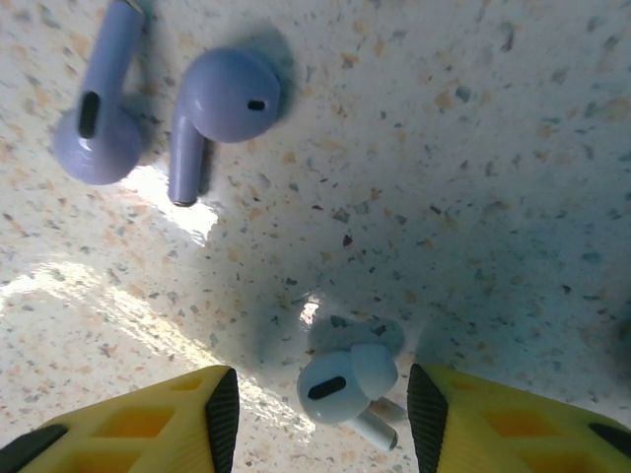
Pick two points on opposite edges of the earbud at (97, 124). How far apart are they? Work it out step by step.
True span ≈ 2.6 cm
Edges: (96, 183), (99, 34)
Span in the image = sqrt((99 - 96)^2 + (183 - 34)^2) = 149 px
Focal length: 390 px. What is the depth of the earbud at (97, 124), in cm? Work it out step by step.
Distance from the camera = focal length * true span / span in the image = 390 * 2.6 / 149 = 6.8 cm
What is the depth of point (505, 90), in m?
0.067
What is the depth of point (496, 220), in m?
0.076
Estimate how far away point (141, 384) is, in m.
0.108
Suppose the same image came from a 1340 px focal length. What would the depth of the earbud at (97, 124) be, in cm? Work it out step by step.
Distance from the camera = focal length * true span / span in the image = 1340 * 2.6 / 149 = 23.4 cm
